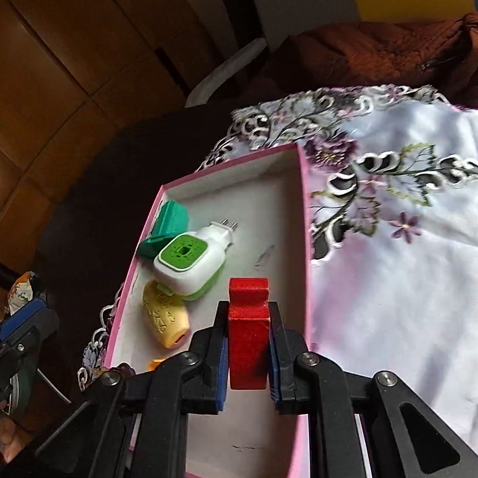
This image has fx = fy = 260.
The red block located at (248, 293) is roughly 1.6 centimetres across.
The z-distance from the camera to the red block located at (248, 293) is 10.0 centimetres.
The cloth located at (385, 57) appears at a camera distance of 38.3 centimetres.
